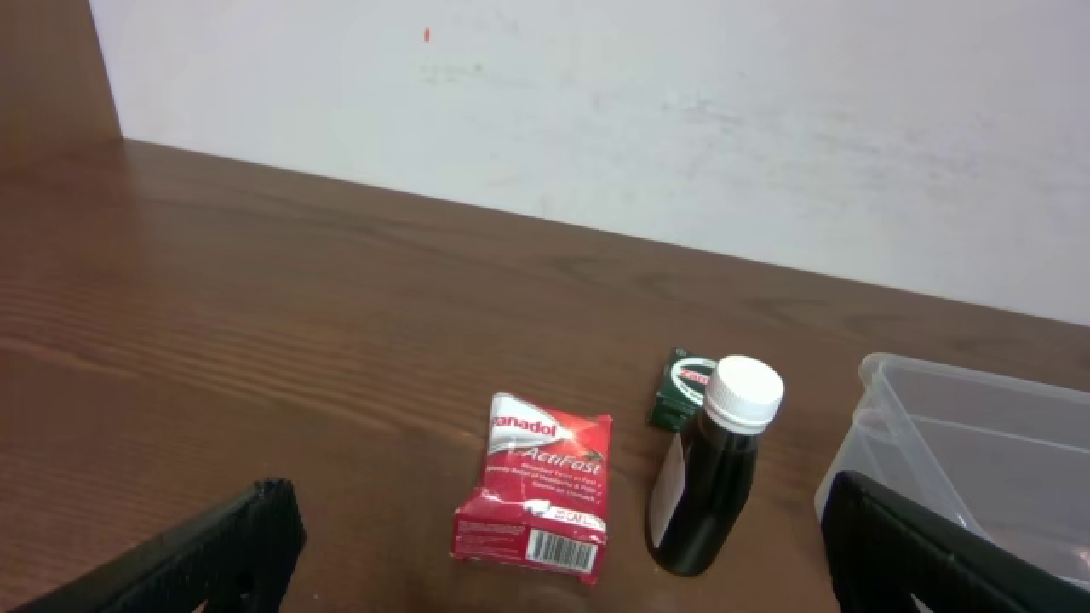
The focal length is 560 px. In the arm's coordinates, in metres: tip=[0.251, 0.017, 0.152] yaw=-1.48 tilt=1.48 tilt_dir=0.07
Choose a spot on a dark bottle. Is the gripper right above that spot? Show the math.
Dark bottle: at (705, 475)
Spot straight below the gripper: below the image
Error right in the image ≈ 0.087 m
Error up in the image ≈ 0.104 m
Image right, in the arm's axes = (cos(yaw), sin(yaw)) = (cos(-1.48), sin(-1.48)) = (0.091, -0.996)
Image up, in the arm's axes = (-sin(yaw), cos(yaw)) = (0.996, 0.091)
Move = error right * image right + error up * image up = 0.087 * (0.091, -0.996) + 0.104 * (0.996, 0.091) = (0.112, -0.077) m
Target = tip + move = (0.251, 0.017) + (0.112, -0.077) = (0.363, -0.060) m
Distance to move = sqrt(0.112^2 + (-0.077)^2) = 0.136 m
Lined up (within 0.02 m)? 0.136 >= 0.02, so no
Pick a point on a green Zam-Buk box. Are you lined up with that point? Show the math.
Green Zam-Buk box: at (678, 399)
Spot straight below the gripper: below the image
Error right in the image ≈ 0.109 m
Error up in the image ≈ 0.206 m
Image right, in the arm's axes = (cos(yaw), sin(yaw)) = (cos(-1.48), sin(-1.48)) = (0.091, -0.996)
Image up, in the arm's axes = (-sin(yaw), cos(yaw)) = (0.996, 0.091)
Move = error right * image right + error up * image up = 0.109 * (0.091, -0.996) + 0.206 * (0.996, 0.091) = (0.215, -0.090) m
Target = tip + move = (0.251, 0.017) + (0.215, -0.090) = (0.466, -0.073) m
Distance to move = sqrt(0.215^2 + (-0.090)^2) = 0.233 m
Lined up (within 0.02 m)? 0.233 >= 0.02, so no
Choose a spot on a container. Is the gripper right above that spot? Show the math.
Container: at (971, 436)
Spot straight below the gripper: below the image
Error right in the image ≈ 0.238 m
Error up in the image ≈ 0.144 m
Image right, in the arm's axes = (cos(yaw), sin(yaw)) = (cos(-1.48), sin(-1.48)) = (0.091, -0.996)
Image up, in the arm's axes = (-sin(yaw), cos(yaw)) = (0.996, 0.091)
Move = error right * image right + error up * image up = 0.238 * (0.091, -0.996) + 0.144 * (0.996, 0.091) = (0.165, -0.224) m
Target = tip + move = (0.251, 0.017) + (0.165, -0.224) = (0.416, -0.207) m
Distance to move = sqrt(0.165^2 + (-0.224)^2) = 0.278 m
Lined up (within 0.02 m)? 0.278 >= 0.02, so no
